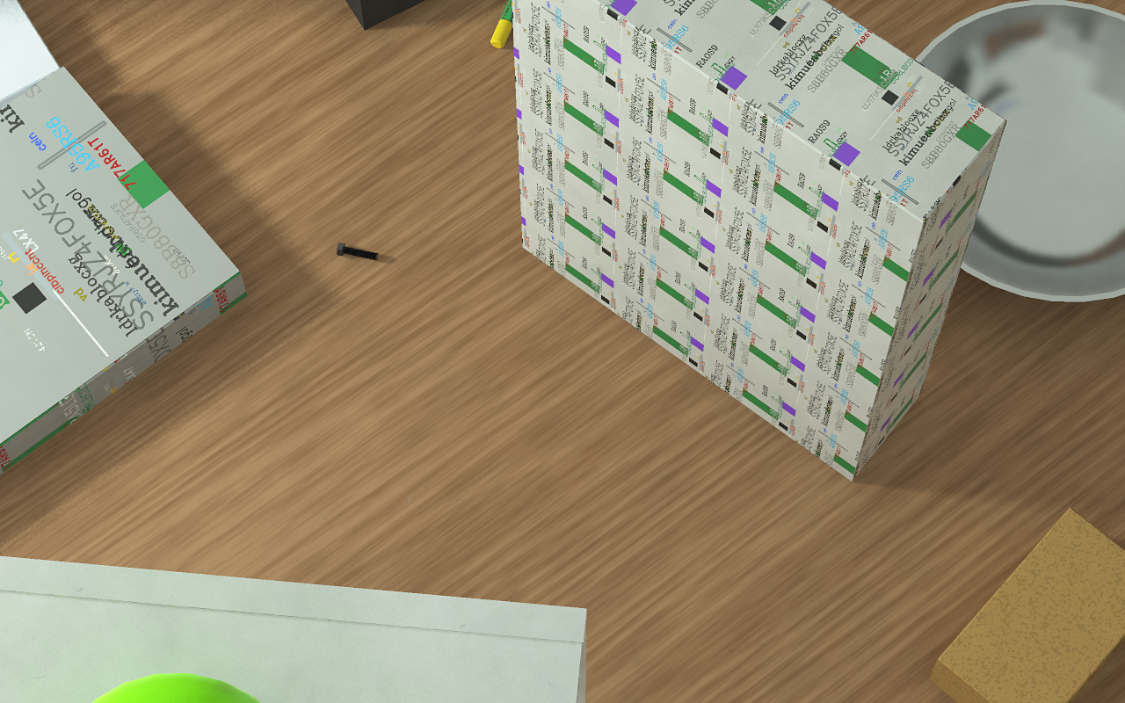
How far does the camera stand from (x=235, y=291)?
127.6cm

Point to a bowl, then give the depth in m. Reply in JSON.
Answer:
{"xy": [1047, 145], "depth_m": 1.316}

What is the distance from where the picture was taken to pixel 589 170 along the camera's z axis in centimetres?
116.7

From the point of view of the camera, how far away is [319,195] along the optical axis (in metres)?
1.311

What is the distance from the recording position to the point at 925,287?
1.086 m

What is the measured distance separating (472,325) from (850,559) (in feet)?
0.714

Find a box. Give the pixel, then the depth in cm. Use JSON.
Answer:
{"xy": [754, 197], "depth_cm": 107.4}

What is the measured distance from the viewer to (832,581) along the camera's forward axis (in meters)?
1.229

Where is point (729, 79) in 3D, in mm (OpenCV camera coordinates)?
(65, -106, 1017)

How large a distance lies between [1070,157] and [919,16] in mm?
111

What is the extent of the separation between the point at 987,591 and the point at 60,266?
0.472 m

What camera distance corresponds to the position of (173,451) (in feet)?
4.122

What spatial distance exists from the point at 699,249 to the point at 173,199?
0.284 m

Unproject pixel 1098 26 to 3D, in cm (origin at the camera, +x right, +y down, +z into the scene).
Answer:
(27.0, -16.3, 131.1)

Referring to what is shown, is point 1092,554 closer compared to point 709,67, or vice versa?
point 709,67

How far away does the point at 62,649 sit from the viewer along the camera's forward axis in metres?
0.882

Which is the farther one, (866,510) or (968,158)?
(866,510)

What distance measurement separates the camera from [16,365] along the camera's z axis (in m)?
1.245
